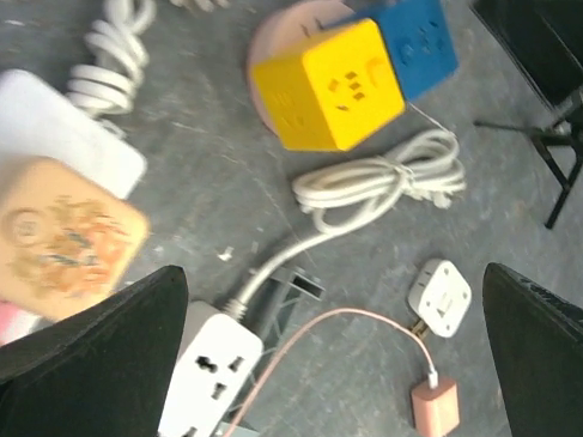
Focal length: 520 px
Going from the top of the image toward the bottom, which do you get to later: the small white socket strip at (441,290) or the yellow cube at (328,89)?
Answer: the small white socket strip
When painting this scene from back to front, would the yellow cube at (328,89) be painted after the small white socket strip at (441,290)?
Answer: yes
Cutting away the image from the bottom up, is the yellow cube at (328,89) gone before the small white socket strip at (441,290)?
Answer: no
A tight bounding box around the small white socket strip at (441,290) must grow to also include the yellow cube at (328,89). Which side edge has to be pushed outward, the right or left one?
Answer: left
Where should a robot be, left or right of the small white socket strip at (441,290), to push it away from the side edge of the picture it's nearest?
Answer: right
